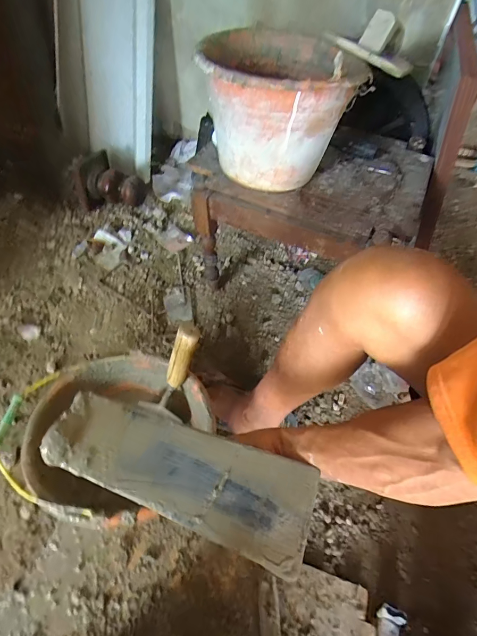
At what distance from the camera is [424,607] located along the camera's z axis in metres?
0.601

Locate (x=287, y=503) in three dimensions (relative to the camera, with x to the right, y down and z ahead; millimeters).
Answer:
(55, 207, 415)

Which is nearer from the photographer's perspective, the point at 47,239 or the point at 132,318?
the point at 132,318

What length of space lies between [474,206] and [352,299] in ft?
3.548

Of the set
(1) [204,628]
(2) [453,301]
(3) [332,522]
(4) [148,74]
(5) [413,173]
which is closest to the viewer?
(2) [453,301]

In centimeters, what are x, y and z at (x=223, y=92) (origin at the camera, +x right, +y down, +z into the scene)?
(-2.4, -34.4, 56.7)

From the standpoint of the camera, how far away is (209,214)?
77.5cm

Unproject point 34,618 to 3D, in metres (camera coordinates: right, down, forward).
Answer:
(-0.310, 0.456, 0.567)

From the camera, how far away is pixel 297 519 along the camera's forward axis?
0.408 metres

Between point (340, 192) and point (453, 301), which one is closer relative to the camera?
point (453, 301)

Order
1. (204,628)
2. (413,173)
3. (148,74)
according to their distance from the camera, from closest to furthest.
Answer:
(204,628) < (413,173) < (148,74)

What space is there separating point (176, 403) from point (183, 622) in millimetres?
333

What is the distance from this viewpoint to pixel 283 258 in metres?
1.064

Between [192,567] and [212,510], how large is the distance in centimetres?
30.6

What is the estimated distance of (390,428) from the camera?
0.387 meters

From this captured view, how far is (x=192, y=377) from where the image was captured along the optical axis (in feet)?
2.087

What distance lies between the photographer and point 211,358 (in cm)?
86.8

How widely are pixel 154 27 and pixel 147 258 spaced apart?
589mm

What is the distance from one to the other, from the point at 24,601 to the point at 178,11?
1.368 metres

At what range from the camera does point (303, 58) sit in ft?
2.222

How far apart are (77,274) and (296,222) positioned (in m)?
0.627

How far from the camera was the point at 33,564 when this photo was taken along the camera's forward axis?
0.632 metres
